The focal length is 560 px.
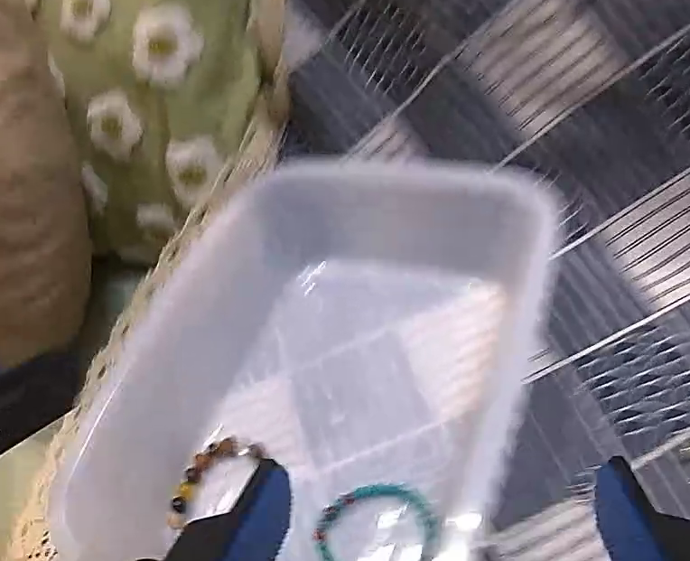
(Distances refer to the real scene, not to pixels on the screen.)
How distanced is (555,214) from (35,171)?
0.29 metres

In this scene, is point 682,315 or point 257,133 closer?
point 682,315

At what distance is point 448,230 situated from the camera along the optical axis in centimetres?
34.1

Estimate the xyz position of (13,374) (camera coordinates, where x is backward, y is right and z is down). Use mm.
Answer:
(-134, -93, 24)

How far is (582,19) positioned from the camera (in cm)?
27.3

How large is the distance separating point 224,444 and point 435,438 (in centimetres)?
12.5

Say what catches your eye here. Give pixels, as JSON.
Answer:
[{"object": "bead bracelet", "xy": [211, 479]}, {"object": "teal bracelet", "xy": [378, 551]}]

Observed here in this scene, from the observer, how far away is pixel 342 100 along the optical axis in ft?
1.24

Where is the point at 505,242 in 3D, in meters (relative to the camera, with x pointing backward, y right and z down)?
(-0.319, 0.094, -0.023)

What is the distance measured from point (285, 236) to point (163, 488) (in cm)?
18.7

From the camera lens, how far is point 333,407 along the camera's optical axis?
320mm

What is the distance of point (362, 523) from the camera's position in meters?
0.27

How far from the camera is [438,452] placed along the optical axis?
0.926 feet

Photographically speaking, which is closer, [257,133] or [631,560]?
[631,560]

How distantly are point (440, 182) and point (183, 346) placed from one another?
181mm

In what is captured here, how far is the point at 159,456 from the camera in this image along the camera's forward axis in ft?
0.99

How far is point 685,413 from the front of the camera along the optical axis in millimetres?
248

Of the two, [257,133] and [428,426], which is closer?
[428,426]
